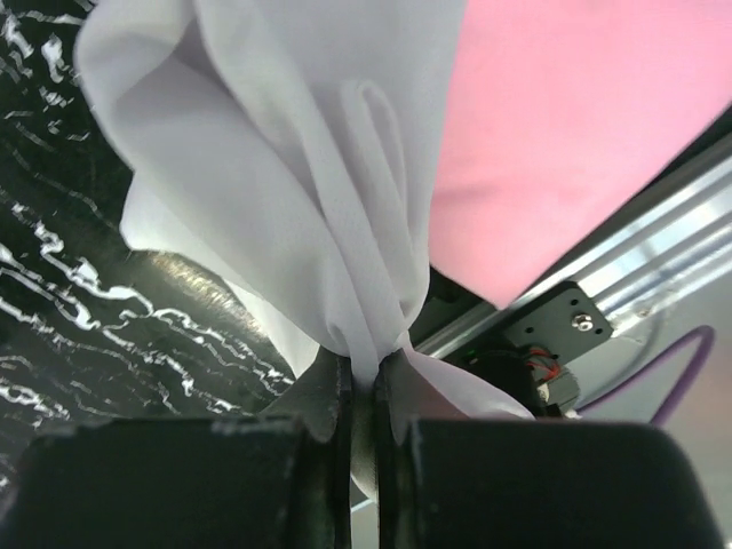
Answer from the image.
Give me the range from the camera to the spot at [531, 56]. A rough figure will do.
20 cm.

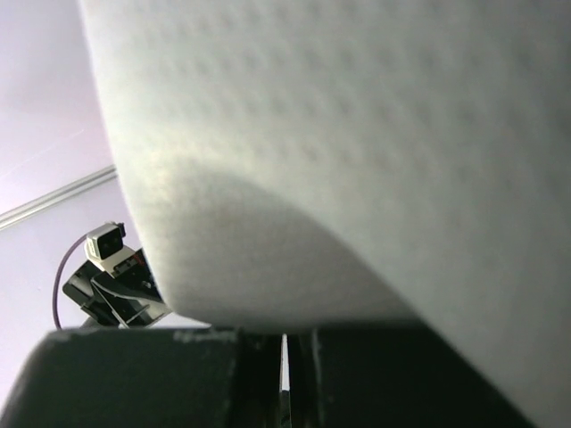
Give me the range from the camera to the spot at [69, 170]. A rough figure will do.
95 cm.

